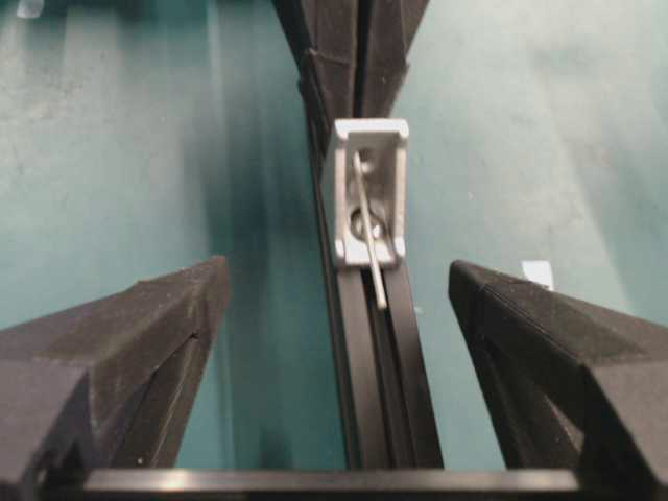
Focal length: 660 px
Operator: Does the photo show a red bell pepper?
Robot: No.
Operator: Where in the image can you see a black rail?
Robot: (381, 377)
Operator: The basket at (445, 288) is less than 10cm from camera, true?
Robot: I can't see the basket here.
Operator: Distance of the spot at pixel (623, 346) from the lens? Use a full sentence.
Robot: The spot at pixel (623, 346) lies at roughly 9.7cm from the camera.
Operator: So how far away from us is the spot at pixel (541, 263) in this picture? Use a full sentence.
Robot: In this image, the depth of the spot at pixel (541, 263) is roughly 23.1cm.
